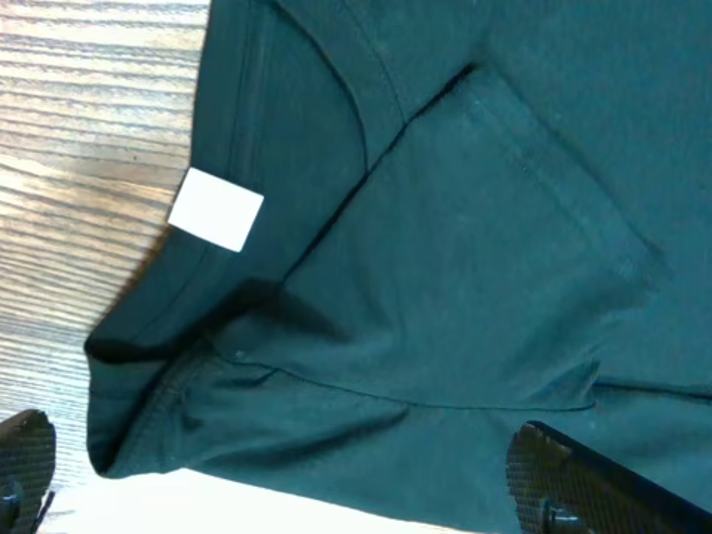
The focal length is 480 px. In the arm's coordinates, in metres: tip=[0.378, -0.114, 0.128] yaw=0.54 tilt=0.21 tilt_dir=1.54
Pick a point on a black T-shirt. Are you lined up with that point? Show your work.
Black T-shirt: pixel (488, 279)
Going straight down, the gripper lands at: (250, 261)
Gap right in the picture ≈ 0.116 m
Gap up in the picture ≈ -0.010 m
Picture right, in the arm's axes = (cos(yaw), sin(yaw)) = (cos(0.54), sin(0.54)) = (0.858, 0.514)
Picture up, in the arm's axes = (-sin(yaw), cos(yaw)) = (-0.514, 0.858)
Move = gap right * picture right + gap up * picture up = 0.116 * (0.858, 0.514) + (-0.010) * (-0.514, 0.858) = (0.105, 0.051) m
New position = tip + move = (0.378, -0.114) + (0.105, 0.051) = (0.483, -0.063) m
Length of the move = sqrt(0.105^2 + 0.051^2) = 0.117 m
Lined up (within 0.02 m)? 0.117 >= 0.02, so no
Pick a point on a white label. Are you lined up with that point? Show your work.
White label: pixel (215, 208)
Going straight down, the gripper lands at: (250, 261)
Gap right in the picture ≈ -0.014 m
Gap up in the picture ≈ 0.025 m
Picture right, in the arm's axes = (cos(yaw), sin(yaw)) = (cos(0.54), sin(0.54)) = (0.858, 0.514)
Picture up, in the arm's axes = (-sin(yaw), cos(yaw)) = (-0.514, 0.858)
Move = gap right * picture right + gap up * picture up = -0.014 * (0.858, 0.514) + 0.025 * (-0.514, 0.858) = (-0.025, 0.014) m
New position = tip + move = (0.378, -0.114) + (-0.025, 0.014) = (0.353, -0.100) m
Length of the move = sqrt((-0.025)^2 + 0.014^2) = 0.029 m
Lined up (within 0.02 m)? 0.029 >= 0.02, so no
